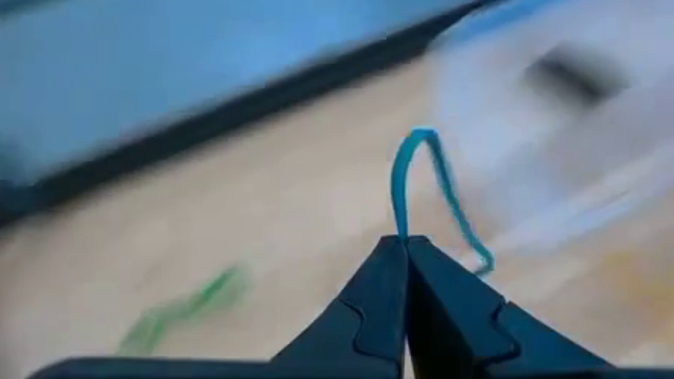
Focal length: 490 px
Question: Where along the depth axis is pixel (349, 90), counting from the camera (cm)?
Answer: 36.8 cm

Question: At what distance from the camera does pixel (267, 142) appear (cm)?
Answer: 34.3 cm

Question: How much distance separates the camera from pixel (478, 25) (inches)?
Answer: 15.9 in

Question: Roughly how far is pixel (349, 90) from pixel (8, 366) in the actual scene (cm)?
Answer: 27.1 cm

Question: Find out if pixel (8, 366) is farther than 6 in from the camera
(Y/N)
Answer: Y

